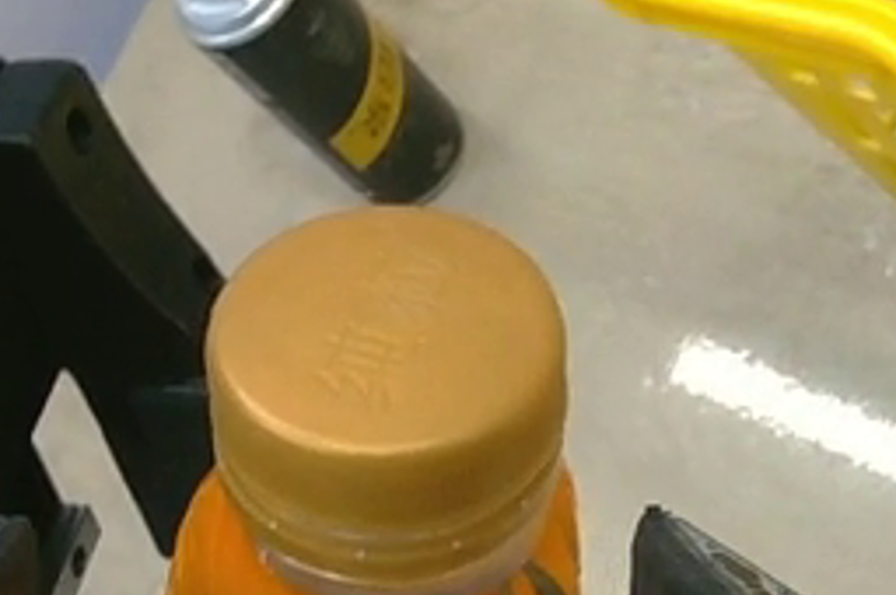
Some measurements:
nearer of the gold-orange cap and the dark can at (260, 1): The gold-orange cap
the gold-orange cap est. width: 1.5 inches
